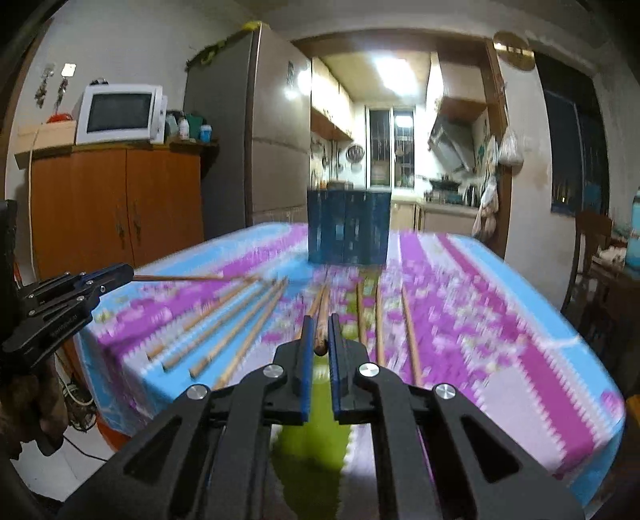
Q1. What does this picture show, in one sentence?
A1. A two-jawed gripper reaches over a table with a colourful cloth, where wooden sticks lie in front of a dark blue container.

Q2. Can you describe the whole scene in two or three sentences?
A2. A table covered with a purple, blue and white patterned cloth stands in a home, with wooden sticks spread over it and a dark blue container near its far side. Black gripper jaws reach in from the bottom of the view. Behind the table are a wooden cabinet with a microwave on top, a tall grey fridge and an opening into a lit kitchen.

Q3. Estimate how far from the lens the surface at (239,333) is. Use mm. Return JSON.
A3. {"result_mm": 237}

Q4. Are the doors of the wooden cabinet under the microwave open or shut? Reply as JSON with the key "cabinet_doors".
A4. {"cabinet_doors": "shut"}

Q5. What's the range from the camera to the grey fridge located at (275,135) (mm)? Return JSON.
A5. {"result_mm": 1106}

